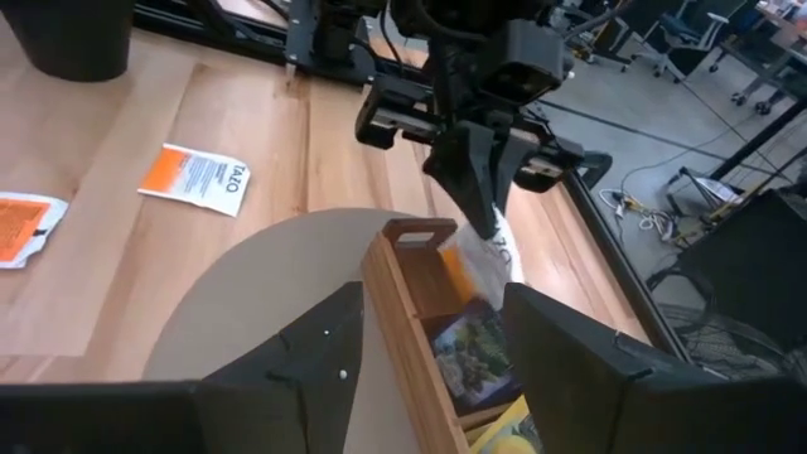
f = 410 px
Question: Would you say the white-and-orange tea packet at pixel (488, 249) is left or right of the gripper?
Answer: Right

Question: What's the range from the camera to the white-and-orange tea packet at pixel (488, 249)?
Answer: 28.2 cm

